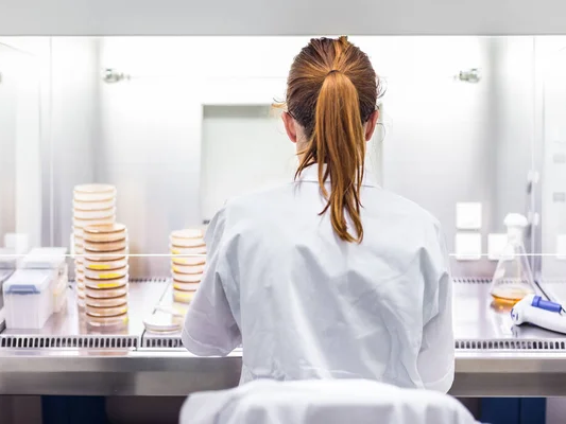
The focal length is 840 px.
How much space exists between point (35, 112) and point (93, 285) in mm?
566

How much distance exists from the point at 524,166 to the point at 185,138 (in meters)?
0.91

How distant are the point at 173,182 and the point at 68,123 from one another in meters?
0.33

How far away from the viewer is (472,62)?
7.23 ft

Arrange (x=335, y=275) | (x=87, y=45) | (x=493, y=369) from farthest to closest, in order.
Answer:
(x=87, y=45), (x=493, y=369), (x=335, y=275)

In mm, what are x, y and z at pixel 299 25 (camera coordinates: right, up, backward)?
(34, 378, -1711)

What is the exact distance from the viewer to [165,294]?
2.10 metres

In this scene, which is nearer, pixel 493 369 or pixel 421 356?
pixel 421 356

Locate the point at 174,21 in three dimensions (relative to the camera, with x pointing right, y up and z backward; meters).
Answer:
(-0.22, 0.39, -1.72)

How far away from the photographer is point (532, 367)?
1709 mm

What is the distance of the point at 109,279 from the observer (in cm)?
191

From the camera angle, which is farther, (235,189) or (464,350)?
(235,189)

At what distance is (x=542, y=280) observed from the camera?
2.07m

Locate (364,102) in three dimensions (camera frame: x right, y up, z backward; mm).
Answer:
(125, 167, -1284)

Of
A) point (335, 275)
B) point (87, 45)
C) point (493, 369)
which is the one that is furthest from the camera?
point (87, 45)

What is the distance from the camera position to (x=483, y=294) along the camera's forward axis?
6.94 ft

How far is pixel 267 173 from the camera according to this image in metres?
2.26

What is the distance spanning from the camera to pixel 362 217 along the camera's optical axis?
4.07ft

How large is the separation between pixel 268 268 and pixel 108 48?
1210mm

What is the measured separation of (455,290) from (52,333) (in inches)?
38.4

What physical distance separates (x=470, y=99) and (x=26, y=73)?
1.15m

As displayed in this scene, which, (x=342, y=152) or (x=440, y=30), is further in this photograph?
(x=440, y=30)

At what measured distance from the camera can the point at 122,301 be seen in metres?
1.94
